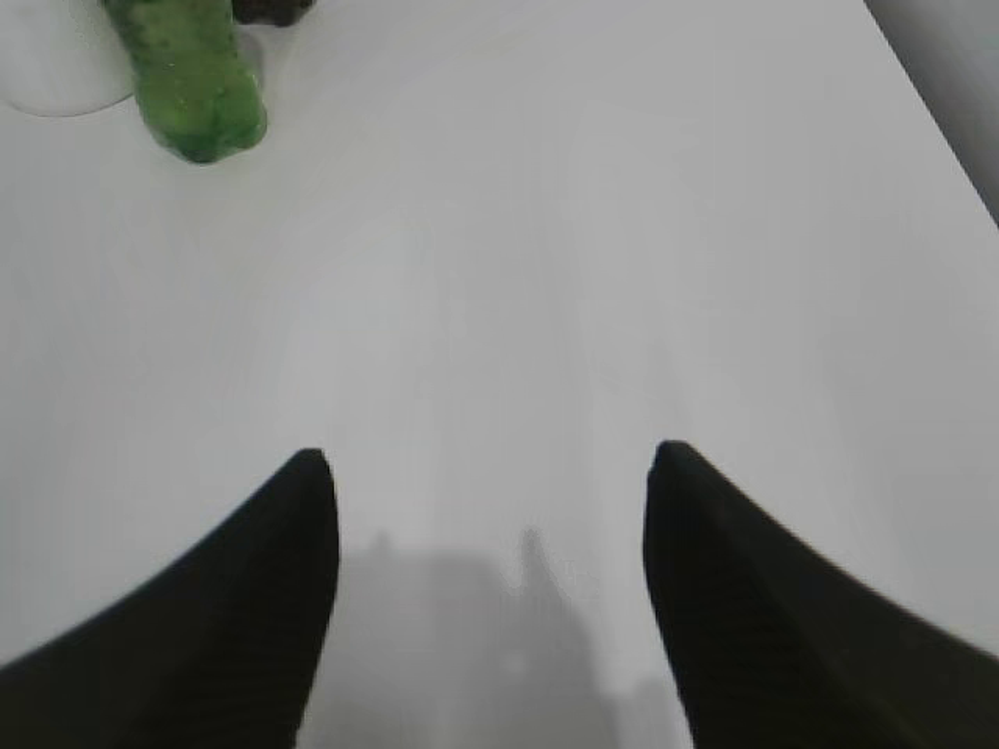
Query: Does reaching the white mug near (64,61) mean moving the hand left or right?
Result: The answer is left.
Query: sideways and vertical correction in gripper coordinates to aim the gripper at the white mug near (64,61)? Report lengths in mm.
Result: Move the gripper 218 mm left and 42 mm up.
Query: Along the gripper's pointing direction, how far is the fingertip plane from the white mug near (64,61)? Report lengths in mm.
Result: 334 mm.
